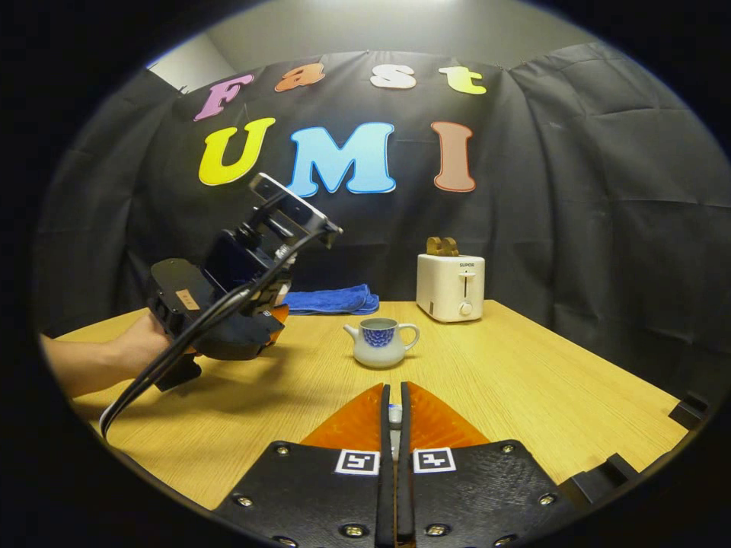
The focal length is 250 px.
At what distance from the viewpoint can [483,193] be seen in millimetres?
713

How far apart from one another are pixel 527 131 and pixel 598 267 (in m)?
0.622

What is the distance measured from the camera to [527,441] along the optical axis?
0.455ft

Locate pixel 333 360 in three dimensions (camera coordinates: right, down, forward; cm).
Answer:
(-5.5, 15.6, 36.6)

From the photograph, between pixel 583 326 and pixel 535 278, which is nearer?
pixel 583 326

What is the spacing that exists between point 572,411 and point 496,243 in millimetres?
672

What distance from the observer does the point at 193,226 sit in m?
0.729

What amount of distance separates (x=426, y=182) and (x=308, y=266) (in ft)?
1.566

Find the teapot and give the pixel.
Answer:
(380, 344)

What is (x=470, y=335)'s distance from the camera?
442 mm

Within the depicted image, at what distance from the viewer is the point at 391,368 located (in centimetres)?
33.3

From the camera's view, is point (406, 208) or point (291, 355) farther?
point (406, 208)

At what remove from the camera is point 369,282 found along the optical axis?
2.470 ft

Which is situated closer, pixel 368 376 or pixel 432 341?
pixel 368 376

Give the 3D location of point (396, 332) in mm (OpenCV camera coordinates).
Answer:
(45, 99, 349)

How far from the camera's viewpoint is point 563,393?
0.197m

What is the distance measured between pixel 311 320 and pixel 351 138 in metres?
0.645

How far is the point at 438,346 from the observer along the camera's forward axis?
0.403 metres
